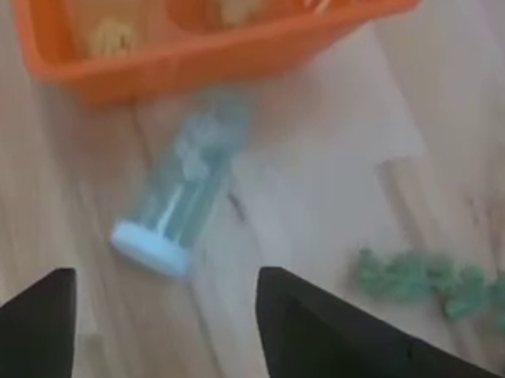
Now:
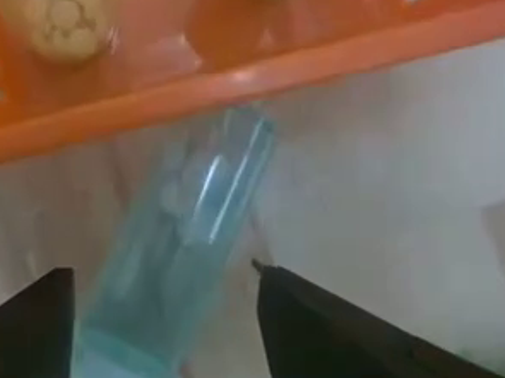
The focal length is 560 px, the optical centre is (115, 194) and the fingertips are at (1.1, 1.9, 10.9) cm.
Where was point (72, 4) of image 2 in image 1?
[117, 36]
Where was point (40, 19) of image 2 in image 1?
[98, 43]
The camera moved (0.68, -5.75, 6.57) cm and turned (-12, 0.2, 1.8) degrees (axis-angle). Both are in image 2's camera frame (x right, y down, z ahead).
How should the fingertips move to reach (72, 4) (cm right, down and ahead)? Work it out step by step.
In image 1: (117, 36)
Lens distortion: small
With the camera's turn undone = (117, 36) rotated by (12, -0.2, -1.8) degrees = (108, -101)
Disparity in y = -101 - 4 = -105 px
Pixels from centre = -101 - 194 = -295 px
Depth = (focal length * move down - pixels from centre * move ahead) / disparity = (560 * (-5.75) - (-295) * 6.57) / (-105) = (-3220 - (-1938.15)) / (-105) = -1281.85 / (-105) = 12.2 cm
Right of the camera = (x - centre x) * depth / focal length = (72 - 115) * 12.2 / 560 = -0.9 cm
Down from the camera = (y - centre y) * depth / focal length = (4 - 194) * 12.2 / 560 = -4.1 cm
Offset = (right, down, depth) - fingertips = (-0.9, -4.1, 12.2) - (1.1, 1.9, 10.9) = (-2.0, -6.0, 1.3) cm
If I closed now, would that point be between the fingertips? no
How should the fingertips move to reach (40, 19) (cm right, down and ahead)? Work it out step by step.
In image 1: (98, 43)
Lens distortion: small
With the camera's turn undone = (98, 43) rotated by (12, -0.2, -1.8) degrees = (87, -92)
Disparity in y = -92 - 19 = -111 px
Pixels from centre = -92 - 194 = -286 px
Depth = (focal length * move down - pixels from centre * move ahead) / disparity = (560 * (-5.75) - (-286) * 6.57) / (-111) = (-3220 - (-1879.02)) / (-111) = -1340.98 / (-111) = 12.1 cm
Right of the camera = (x - centre x) * depth / focal length = (40 - 115) * 12.1 / 560 = -1.6 cm
Down from the camera = (y - centre y) * depth / focal length = (19 - 194) * 12.1 / 560 = -3.8 cm
Offset = (right, down, depth) - fingertips = (-1.6, -3.8, 12.1) - (1.1, 1.9, 10.9) = (-2.7, -5.7, 1.2) cm
If I closed now, would that point be between the fingertips? no
